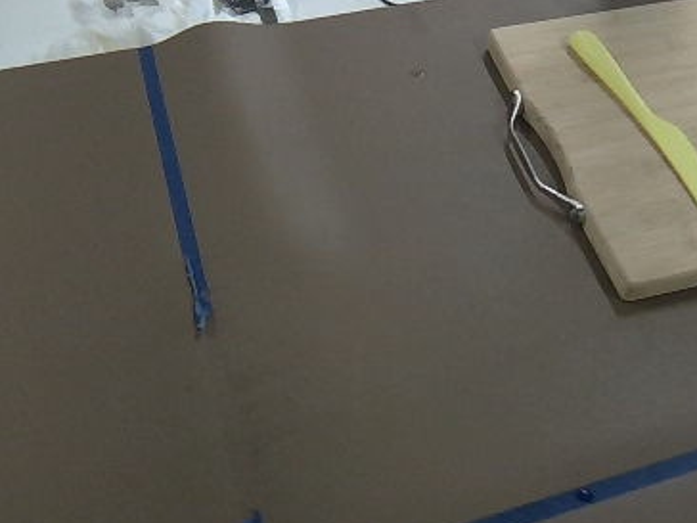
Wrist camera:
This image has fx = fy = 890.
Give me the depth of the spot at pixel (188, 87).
From the viewpoint of this photo, the spot at pixel (188, 87) is 61.9 centimeters away.
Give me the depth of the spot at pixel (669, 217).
From the viewpoint of this photo, the spot at pixel (669, 217) is 51.7 centimeters away.
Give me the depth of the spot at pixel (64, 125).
From the viewpoint of this photo, the spot at pixel (64, 125) is 59.8 centimeters away.
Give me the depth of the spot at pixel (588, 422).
From the viewpoint of this photo, the spot at pixel (588, 422) is 45.6 centimeters away.
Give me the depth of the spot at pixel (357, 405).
From the viewpoint of this photo, the spot at pixel (357, 405) is 46.7 centimeters away.
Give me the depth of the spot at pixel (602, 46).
From the viewpoint of this photo, the spot at pixel (602, 46) is 60.3 centimeters away.
